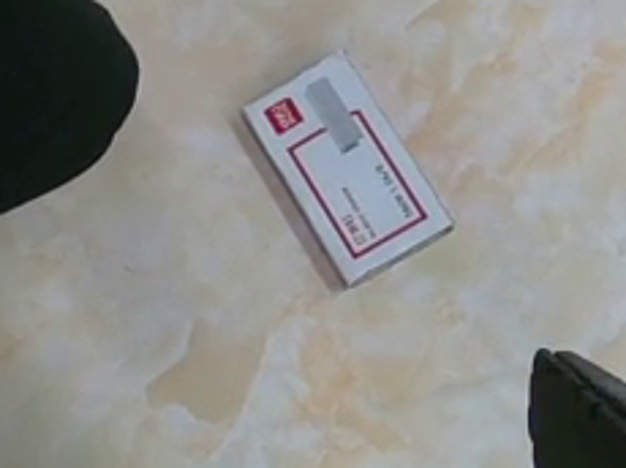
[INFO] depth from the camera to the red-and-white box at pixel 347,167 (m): 0.338
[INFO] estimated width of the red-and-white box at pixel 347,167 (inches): 1.6
